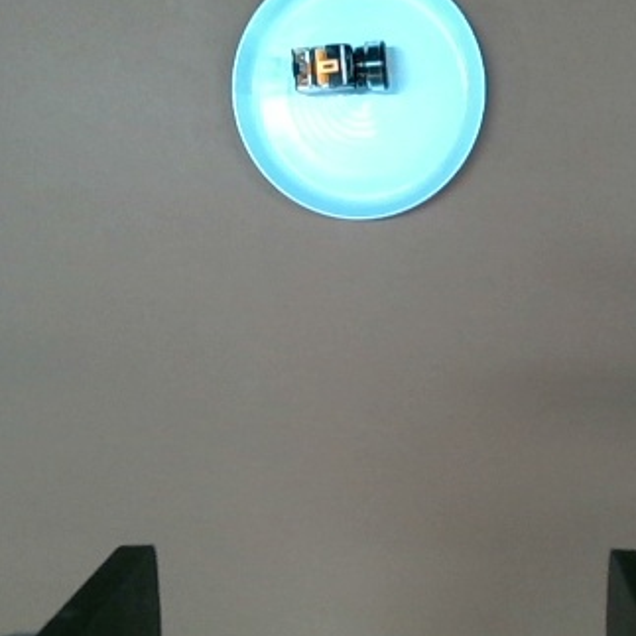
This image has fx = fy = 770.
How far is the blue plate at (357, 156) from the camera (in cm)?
56.5
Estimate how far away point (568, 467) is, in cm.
61.4
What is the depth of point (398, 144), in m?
0.573
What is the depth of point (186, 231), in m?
0.595
